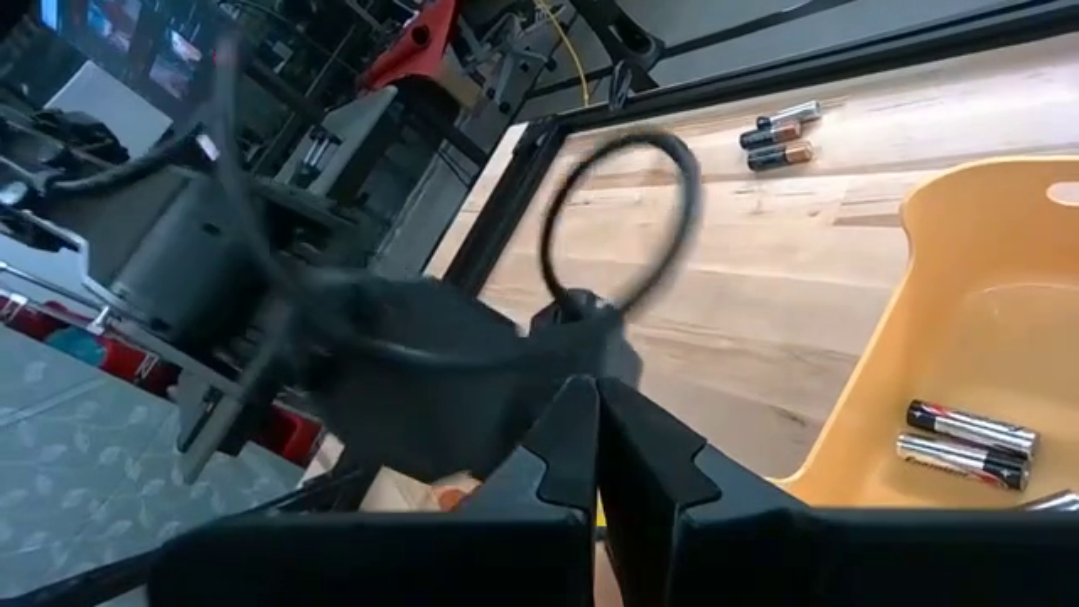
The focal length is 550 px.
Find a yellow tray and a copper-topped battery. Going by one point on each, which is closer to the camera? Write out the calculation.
Yellow tray: at (971, 348), depth ≈ 27.9 cm
Copper-topped battery: at (773, 157), depth ≈ 43.9 cm
Comparison: 27.9 < 43.9
Closer to the camera: yellow tray
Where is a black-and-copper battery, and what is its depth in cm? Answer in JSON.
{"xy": [987, 466], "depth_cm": 24.4}
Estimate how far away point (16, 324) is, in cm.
171.7
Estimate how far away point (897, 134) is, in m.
0.380
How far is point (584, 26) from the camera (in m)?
3.103
